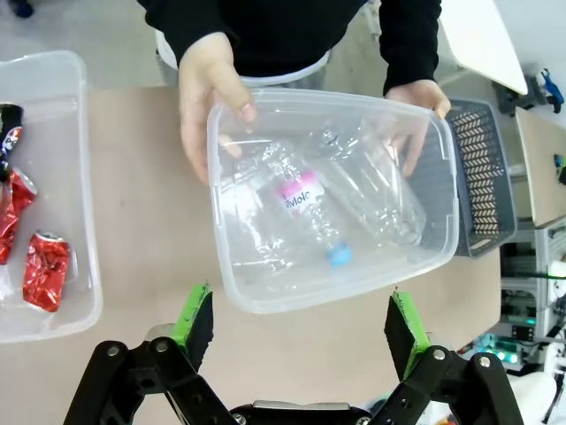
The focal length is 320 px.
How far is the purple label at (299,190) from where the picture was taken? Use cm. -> 35.5
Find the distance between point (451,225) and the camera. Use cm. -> 39.9
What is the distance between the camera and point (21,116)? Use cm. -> 32.7
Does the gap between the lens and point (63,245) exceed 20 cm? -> Yes
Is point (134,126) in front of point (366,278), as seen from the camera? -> No
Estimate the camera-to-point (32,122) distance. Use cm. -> 35.4
